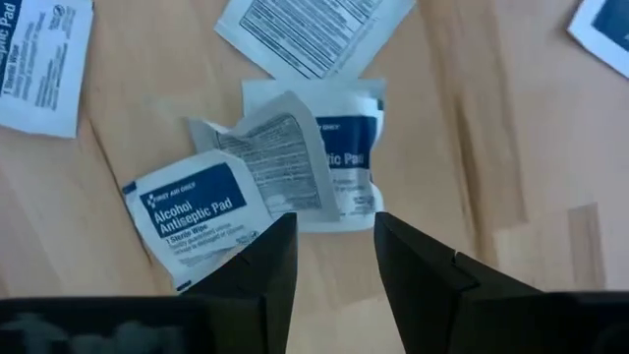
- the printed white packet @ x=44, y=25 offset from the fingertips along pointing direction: 25 mm
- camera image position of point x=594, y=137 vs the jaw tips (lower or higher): higher
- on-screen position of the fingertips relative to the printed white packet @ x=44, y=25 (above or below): below
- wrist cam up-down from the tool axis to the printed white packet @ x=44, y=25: 66 mm up
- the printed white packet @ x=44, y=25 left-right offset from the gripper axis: 103 mm left
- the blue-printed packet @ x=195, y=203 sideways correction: 55 mm left
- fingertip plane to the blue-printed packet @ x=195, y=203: 14 mm
